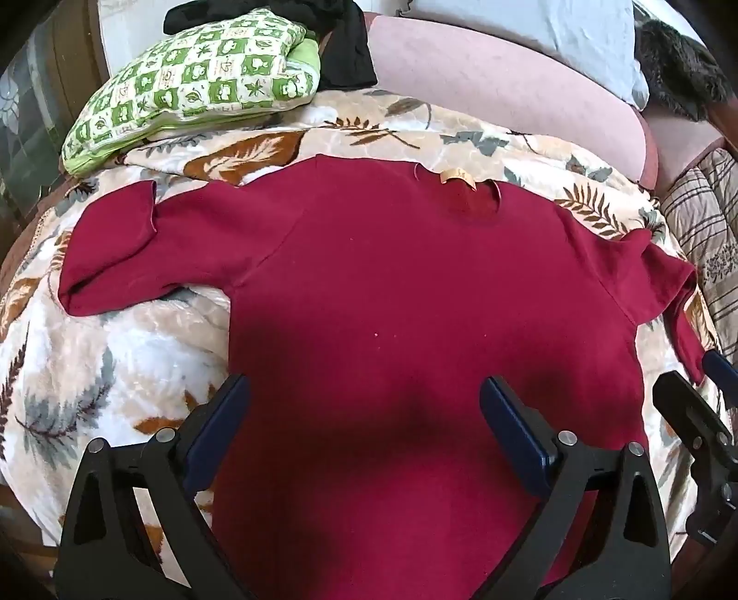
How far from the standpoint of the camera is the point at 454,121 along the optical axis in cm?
38.6

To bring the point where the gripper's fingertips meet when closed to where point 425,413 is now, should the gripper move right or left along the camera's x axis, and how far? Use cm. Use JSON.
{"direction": "right", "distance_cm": 3.7}

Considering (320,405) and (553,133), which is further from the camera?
(553,133)

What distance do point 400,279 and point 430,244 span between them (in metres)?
0.048

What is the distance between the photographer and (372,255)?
0.221 m

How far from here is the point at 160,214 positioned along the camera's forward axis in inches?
8.86

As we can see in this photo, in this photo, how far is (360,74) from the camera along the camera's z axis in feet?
1.163

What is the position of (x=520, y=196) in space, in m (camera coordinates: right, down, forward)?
(0.188, -0.129, 0.291)

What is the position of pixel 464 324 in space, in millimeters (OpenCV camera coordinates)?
(71, 16, 197)

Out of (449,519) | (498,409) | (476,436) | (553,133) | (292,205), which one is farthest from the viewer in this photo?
(553,133)

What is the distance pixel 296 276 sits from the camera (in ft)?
0.664

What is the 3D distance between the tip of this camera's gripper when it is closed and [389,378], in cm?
4.7

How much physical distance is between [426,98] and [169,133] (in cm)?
43.0

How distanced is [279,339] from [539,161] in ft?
1.350

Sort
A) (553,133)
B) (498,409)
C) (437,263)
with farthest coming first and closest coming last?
(553,133), (437,263), (498,409)

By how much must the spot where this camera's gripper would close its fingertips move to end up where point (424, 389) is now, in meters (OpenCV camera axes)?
(0.037, 0.020, 0.040)

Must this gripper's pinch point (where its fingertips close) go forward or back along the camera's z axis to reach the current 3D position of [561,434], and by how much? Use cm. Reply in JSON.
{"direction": "back", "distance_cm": 6.5}

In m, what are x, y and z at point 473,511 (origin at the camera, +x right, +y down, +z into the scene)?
(0.065, 0.125, 0.128)

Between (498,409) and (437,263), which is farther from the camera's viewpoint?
(437,263)

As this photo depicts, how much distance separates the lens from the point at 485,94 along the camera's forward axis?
35.8cm

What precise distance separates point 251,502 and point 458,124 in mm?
535

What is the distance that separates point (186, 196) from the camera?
8.85 inches

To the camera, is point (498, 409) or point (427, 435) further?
point (427, 435)

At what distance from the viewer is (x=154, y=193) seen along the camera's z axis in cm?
21.9

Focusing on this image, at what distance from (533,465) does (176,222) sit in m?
0.303

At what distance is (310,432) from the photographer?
15.0 centimetres

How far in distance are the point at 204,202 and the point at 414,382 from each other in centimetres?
23.6
